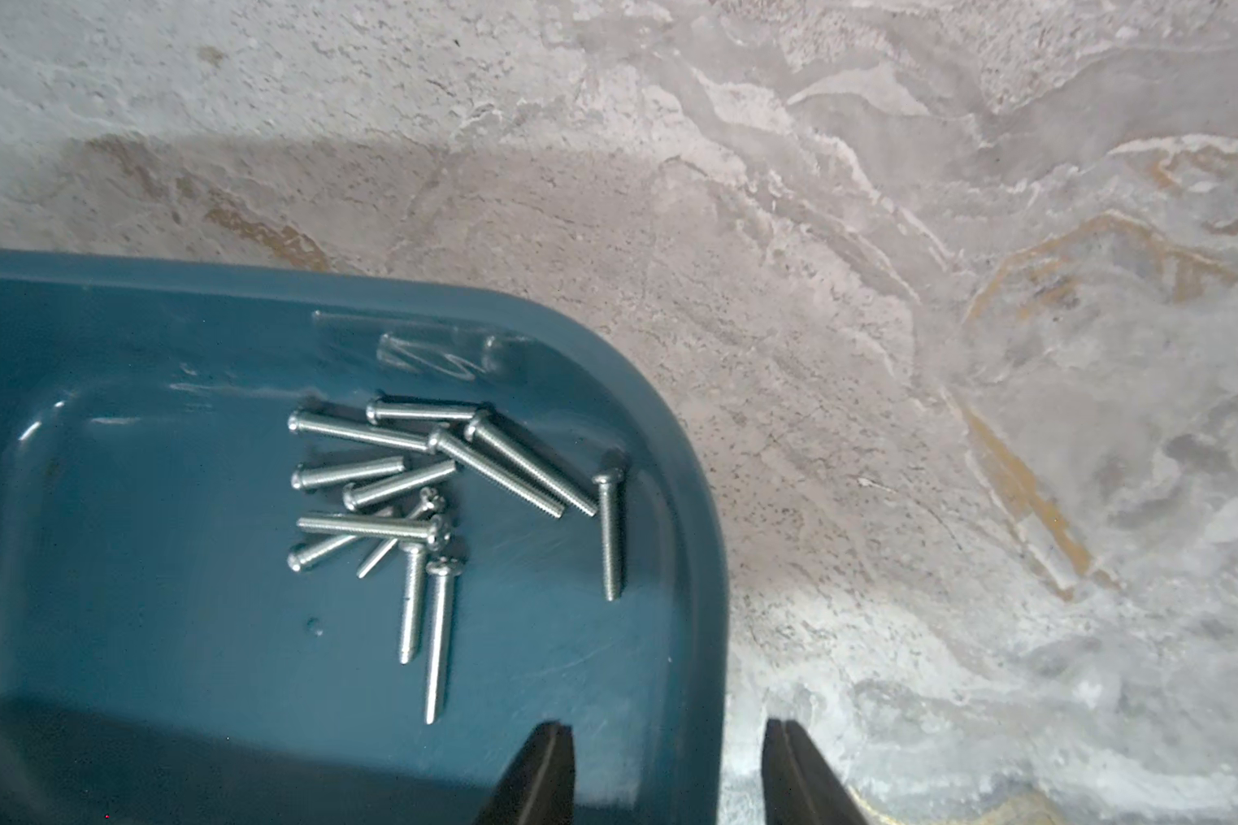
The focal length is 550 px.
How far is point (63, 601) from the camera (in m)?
0.169
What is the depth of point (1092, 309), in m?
0.144
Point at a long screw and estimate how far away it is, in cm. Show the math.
Position in the image: (479, 430)
Endpoints: (470, 419), (565, 502)
Size in pixels = √((565 - 470)² + (502 - 419)²) = 126 px
Real size ≈ 3.4 cm
Depth = focal length · real size / size in pixels = 550 · 3.4 / 126 = 14.8 cm
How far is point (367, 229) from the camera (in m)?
0.171
